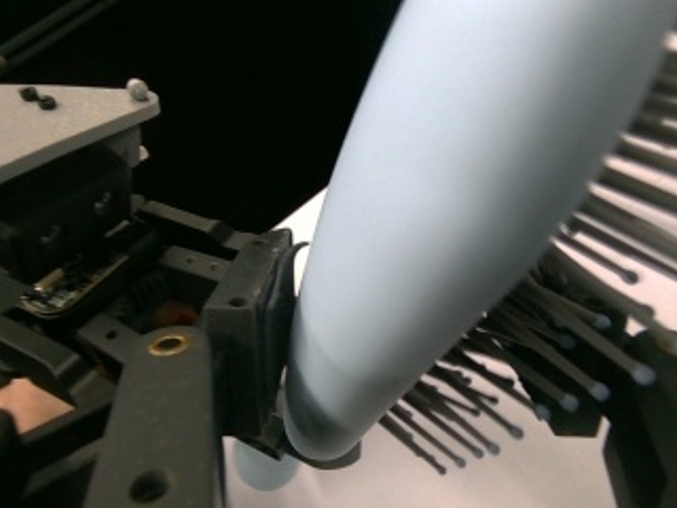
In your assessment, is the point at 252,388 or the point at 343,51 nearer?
the point at 252,388

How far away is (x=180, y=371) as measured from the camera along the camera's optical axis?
0.215 feet

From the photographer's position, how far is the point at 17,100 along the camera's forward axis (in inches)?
5.35

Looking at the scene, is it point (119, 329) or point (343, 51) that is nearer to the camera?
point (119, 329)

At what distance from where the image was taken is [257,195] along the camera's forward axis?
43.88 inches

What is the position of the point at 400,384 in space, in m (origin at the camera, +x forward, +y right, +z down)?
(0.084, 0.011, 0.024)

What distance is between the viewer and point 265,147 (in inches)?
43.00

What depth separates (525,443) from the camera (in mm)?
188

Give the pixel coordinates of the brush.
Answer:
(481, 191)

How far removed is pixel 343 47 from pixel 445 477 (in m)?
1.109

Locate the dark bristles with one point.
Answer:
(587, 318)

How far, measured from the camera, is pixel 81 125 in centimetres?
13.1

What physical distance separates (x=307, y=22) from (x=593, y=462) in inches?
43.25

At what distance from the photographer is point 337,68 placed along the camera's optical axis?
3.721 feet

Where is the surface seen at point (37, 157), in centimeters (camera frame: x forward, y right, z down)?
(12.5, -8.0, -2.6)

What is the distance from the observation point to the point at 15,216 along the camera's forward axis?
13.0 cm

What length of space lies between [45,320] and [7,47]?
866 mm

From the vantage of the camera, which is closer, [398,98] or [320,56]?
[398,98]
